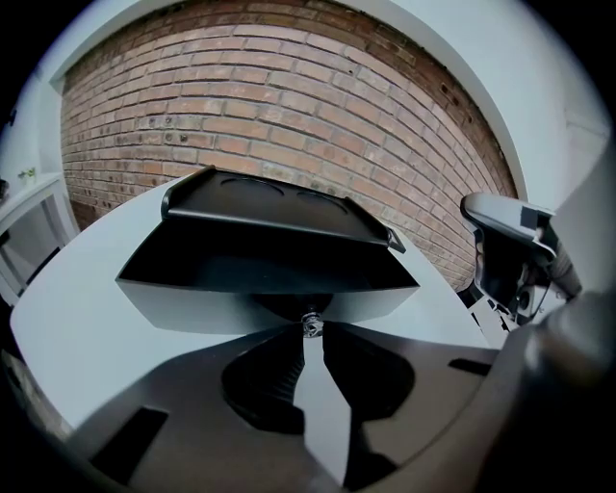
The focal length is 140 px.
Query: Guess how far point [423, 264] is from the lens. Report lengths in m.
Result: 0.362 m.
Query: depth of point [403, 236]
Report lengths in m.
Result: 0.511 m.
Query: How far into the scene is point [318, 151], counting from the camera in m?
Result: 0.412 m.
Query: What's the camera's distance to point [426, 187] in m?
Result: 0.483 m.
